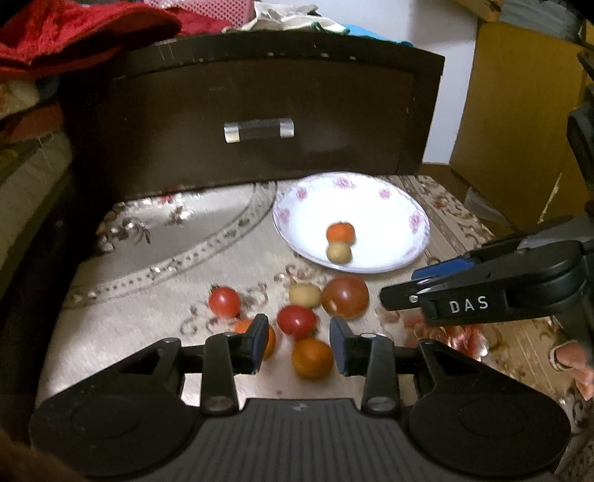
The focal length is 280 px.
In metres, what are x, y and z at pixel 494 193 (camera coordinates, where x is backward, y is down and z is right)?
(-0.691, -0.200, 0.614)

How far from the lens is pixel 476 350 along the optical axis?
0.210 m

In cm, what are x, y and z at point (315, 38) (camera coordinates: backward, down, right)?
(-25.6, -26.4, 2.0)

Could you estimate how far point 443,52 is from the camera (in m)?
0.592

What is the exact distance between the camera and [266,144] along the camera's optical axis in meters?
0.353

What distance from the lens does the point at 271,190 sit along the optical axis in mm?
380

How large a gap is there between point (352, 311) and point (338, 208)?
0.166 m

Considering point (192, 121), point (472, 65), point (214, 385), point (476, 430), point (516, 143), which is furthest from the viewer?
point (472, 65)

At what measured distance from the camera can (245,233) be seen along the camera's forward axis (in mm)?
325

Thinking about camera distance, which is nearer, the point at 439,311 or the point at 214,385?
the point at 214,385

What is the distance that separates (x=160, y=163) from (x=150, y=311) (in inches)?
8.38

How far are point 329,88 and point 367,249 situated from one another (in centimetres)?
21.5

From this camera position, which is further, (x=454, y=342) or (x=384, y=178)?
(x=384, y=178)

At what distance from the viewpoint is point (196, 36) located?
0.226 meters

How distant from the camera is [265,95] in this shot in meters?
0.304

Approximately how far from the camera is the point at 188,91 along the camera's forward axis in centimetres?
27.6

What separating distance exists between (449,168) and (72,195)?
3.586 feet

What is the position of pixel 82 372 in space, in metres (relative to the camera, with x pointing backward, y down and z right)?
(-0.178, 0.106, -0.197)

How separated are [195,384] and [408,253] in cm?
23.7

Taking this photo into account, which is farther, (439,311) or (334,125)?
(334,125)

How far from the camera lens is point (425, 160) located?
86.5cm

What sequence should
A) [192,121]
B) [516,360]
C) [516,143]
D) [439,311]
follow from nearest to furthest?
1. [439,311]
2. [516,360]
3. [192,121]
4. [516,143]

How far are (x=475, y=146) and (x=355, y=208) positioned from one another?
2.321 ft
